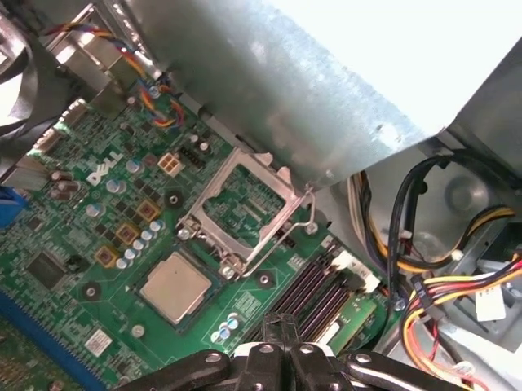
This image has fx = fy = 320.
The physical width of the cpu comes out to 34mm.
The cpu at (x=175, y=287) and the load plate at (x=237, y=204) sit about 62mm from each other.
